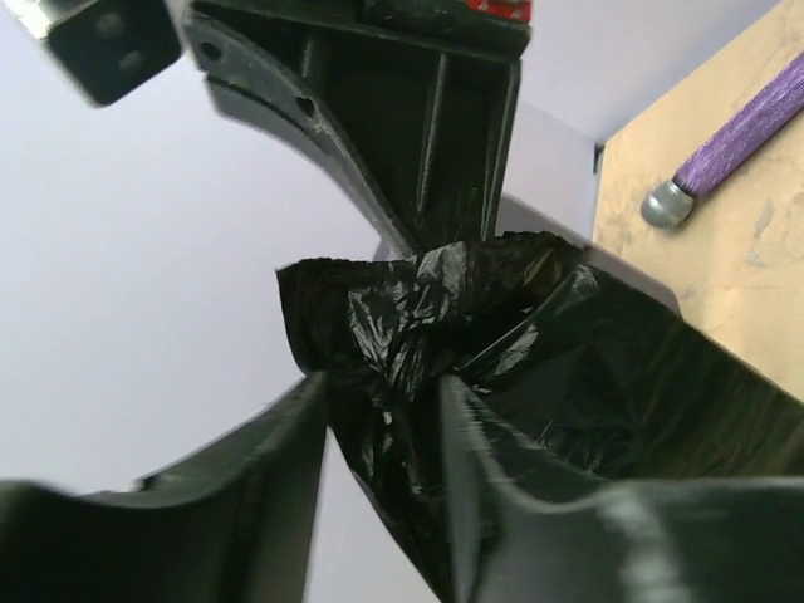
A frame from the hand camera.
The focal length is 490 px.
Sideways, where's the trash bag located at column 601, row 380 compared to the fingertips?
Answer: About 64 mm to the right.
